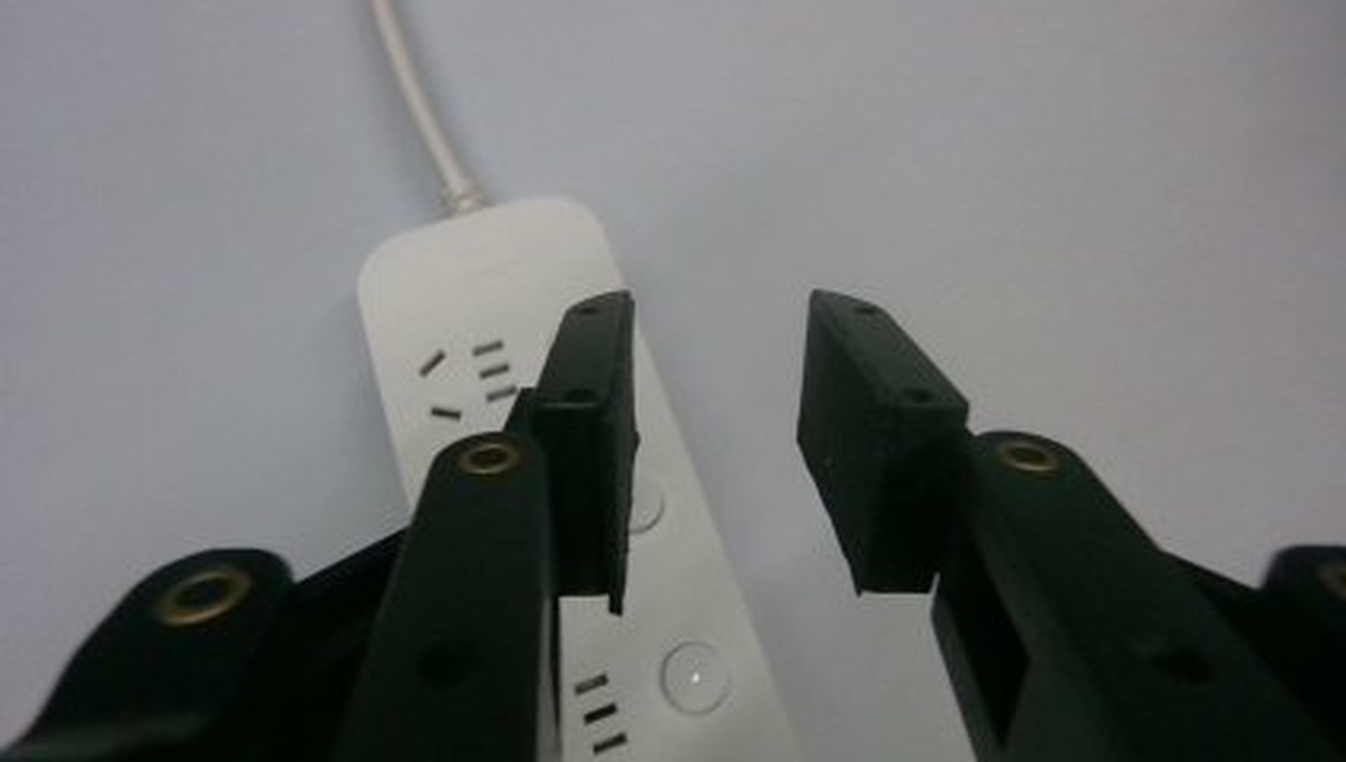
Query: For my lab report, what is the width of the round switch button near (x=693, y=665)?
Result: 14 millimetres
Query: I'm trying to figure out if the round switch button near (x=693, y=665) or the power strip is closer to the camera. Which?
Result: the round switch button
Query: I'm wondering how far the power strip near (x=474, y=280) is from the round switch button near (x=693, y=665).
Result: 111 millimetres
